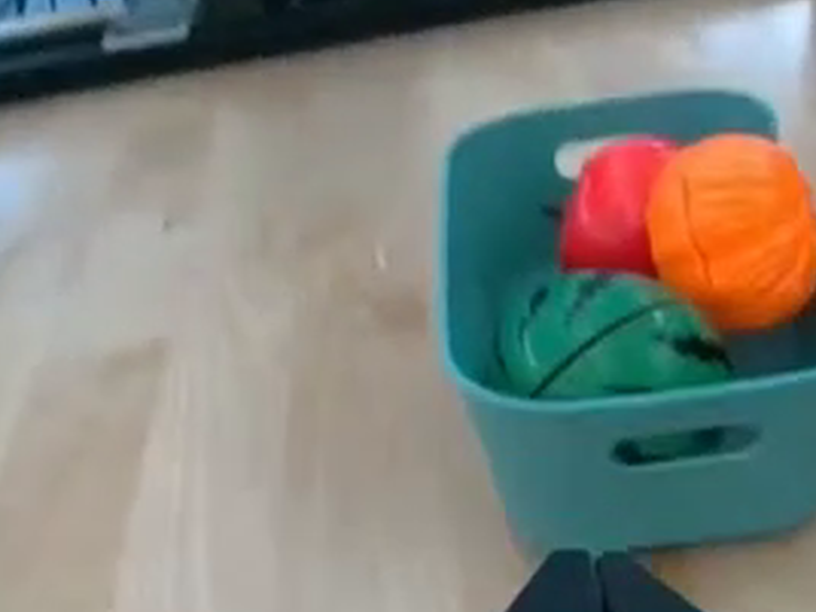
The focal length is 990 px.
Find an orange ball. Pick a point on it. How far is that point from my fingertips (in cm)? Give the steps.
Where the fingertips would meet: at (604, 608), depth ≈ 11.0 cm
Orange ball: at (732, 211), depth ≈ 24.5 cm
Forward = object depth - fingertip depth = 24.5 - 11.0 = 13.5 cm
Right of the fingertips ≈ 4.4 cm
Down from the fingertips ≈ -7.5 cm
Straight-line distance = sqrt(forward^2 + right^2 + down^2) = sqrt(13.5^2 + 4.4^2 + (-7.5)^2) = 16.1 cm
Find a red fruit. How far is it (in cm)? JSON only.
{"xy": [604, 229], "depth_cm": 28.3}
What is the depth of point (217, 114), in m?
0.516
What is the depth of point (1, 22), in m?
0.625
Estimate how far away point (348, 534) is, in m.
0.274
